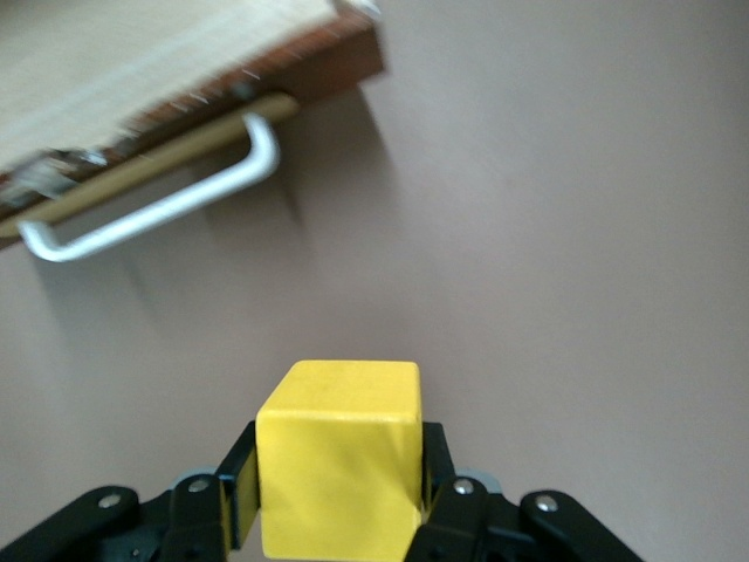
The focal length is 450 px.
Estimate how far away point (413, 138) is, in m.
0.387
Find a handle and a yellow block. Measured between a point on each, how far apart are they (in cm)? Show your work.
Handle: at (261, 160), depth ≈ 25.9 cm
Yellow block: at (339, 424), depth ≈ 12.7 cm
Offset in the image plane ≈ 12.3 cm
Depth offset = 25.9 - 12.7 = 13.2 cm
Straight-line distance = sqrt(offset in the image plane^2 + depth offset^2) = sqrt(12.3^2 + 13.2^2) = 18.0 cm
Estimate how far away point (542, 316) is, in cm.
38.3
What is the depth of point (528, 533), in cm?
10.2
